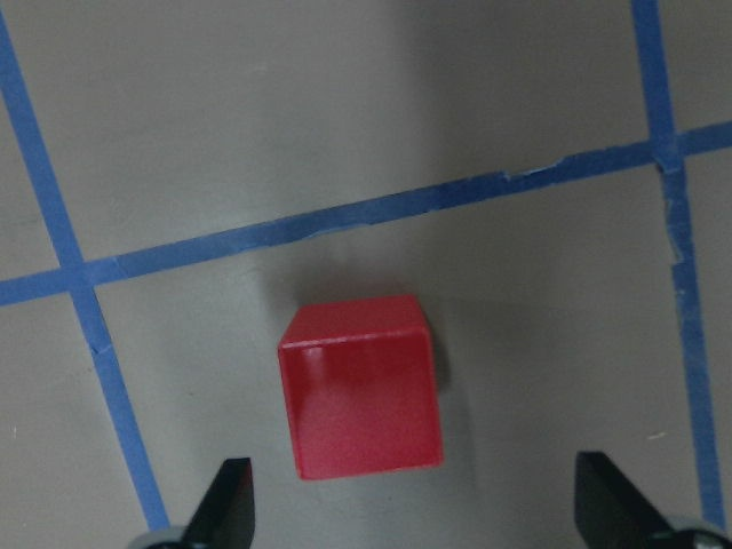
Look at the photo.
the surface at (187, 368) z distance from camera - 219 millimetres
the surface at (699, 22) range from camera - 194 millimetres
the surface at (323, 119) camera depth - 200 millimetres
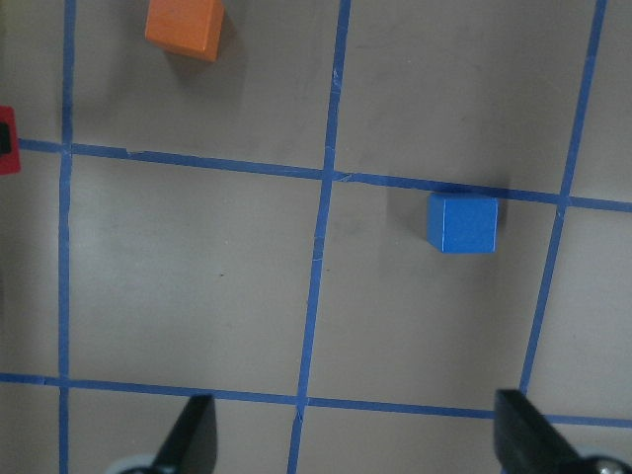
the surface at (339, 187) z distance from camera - 445 millimetres
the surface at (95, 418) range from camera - 479 millimetres
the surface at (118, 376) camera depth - 471 millimetres
